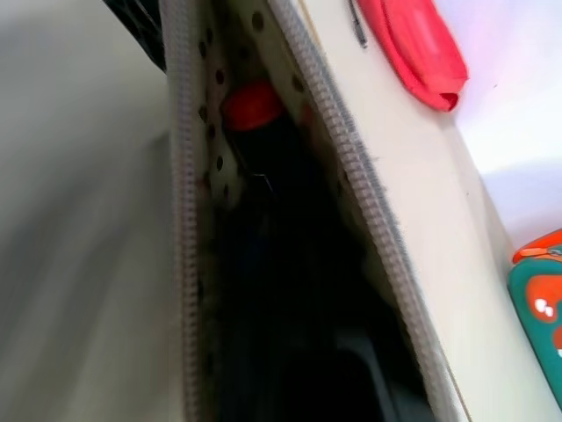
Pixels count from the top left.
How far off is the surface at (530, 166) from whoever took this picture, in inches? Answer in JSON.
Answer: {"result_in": 21.7}
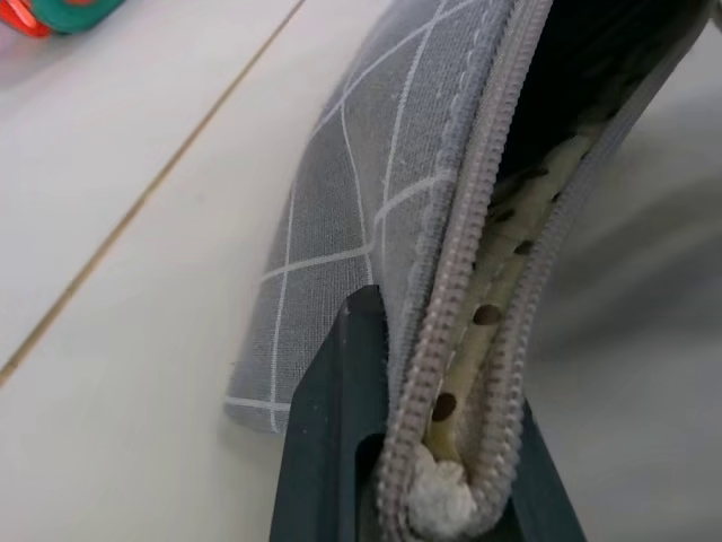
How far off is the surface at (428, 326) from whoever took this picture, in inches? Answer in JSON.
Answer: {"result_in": 2.4}
